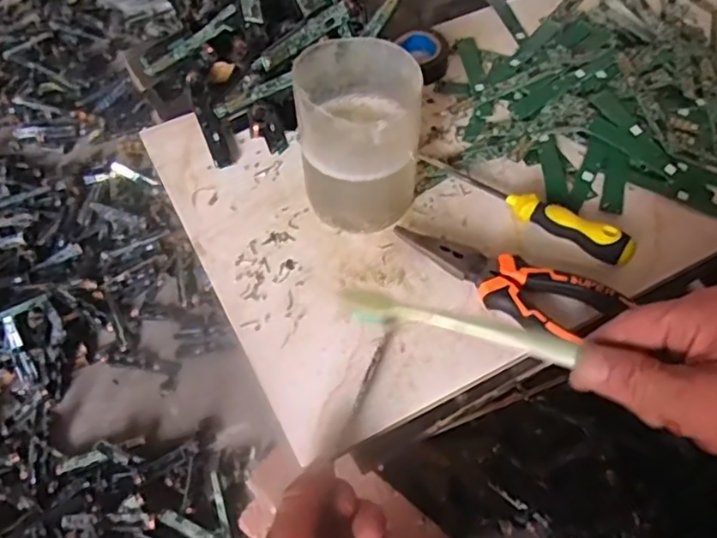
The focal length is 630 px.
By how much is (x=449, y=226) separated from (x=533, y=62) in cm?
16.9

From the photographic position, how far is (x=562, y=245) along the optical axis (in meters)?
0.411

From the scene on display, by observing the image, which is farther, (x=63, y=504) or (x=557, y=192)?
(x=63, y=504)

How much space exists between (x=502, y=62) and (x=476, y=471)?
1.565ft

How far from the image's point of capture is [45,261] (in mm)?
887

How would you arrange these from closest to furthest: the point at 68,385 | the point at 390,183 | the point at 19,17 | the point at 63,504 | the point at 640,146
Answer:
the point at 390,183
the point at 640,146
the point at 63,504
the point at 68,385
the point at 19,17

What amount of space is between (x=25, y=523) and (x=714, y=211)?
735 millimetres

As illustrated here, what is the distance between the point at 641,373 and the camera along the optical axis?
28.6cm

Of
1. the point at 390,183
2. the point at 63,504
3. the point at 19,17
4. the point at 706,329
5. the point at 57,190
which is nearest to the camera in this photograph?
the point at 706,329

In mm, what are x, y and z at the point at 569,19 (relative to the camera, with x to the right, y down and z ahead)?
(177, -210, 531)

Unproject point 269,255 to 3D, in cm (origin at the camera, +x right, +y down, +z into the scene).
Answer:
(-5.8, -0.9, 41.4)

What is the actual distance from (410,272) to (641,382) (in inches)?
6.40

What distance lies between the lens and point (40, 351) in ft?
2.627

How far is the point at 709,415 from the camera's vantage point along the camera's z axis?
26.4 centimetres

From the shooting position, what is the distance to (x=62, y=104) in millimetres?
1043

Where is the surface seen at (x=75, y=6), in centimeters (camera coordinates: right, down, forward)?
(-52.6, -48.7, 117.4)

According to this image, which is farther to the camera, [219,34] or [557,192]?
[219,34]

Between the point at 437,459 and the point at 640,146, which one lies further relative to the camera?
the point at 437,459

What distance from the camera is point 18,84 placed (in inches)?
42.82

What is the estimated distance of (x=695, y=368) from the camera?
0.275 metres

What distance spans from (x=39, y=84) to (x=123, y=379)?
1.882ft

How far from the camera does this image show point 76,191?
964mm

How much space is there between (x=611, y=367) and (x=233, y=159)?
29.3cm
